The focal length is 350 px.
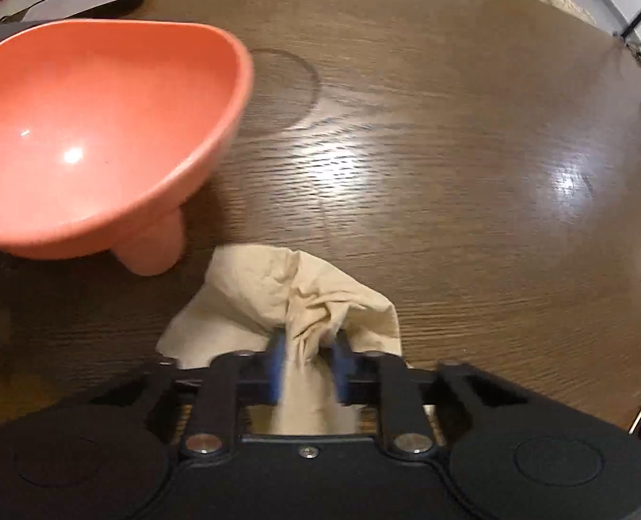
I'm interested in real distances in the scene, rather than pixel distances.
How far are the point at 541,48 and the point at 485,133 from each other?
197 mm

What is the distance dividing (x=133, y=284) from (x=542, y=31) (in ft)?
1.626

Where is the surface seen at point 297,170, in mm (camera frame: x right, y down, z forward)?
(-14, -55, 213)

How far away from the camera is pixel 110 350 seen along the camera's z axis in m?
0.175

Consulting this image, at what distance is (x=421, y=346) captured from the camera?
18.9 cm

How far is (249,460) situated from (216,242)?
6.18 inches

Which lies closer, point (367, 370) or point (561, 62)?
point (367, 370)

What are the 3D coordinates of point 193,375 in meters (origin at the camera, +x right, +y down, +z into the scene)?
(-0.034, 0.031, 0.088)

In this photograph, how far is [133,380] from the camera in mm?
77

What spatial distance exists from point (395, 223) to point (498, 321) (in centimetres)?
8.9

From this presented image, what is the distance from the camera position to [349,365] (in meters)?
0.102

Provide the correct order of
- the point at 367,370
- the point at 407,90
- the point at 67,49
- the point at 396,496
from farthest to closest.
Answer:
the point at 407,90 → the point at 67,49 → the point at 367,370 → the point at 396,496

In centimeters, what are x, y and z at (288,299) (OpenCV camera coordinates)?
(-1.3, 1.6, 14.3)

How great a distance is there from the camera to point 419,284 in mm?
201

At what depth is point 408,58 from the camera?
25.4 centimetres

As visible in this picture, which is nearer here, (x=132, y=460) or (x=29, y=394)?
(x=132, y=460)

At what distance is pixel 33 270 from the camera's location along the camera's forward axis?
0.181m

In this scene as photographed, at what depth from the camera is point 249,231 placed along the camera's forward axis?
0.656 feet

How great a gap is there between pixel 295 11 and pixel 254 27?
0.044 m

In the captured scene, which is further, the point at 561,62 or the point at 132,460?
the point at 561,62

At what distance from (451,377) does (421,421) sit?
2.5 cm

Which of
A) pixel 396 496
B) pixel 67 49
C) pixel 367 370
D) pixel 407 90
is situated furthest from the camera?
pixel 407 90

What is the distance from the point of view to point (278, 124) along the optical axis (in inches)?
8.71
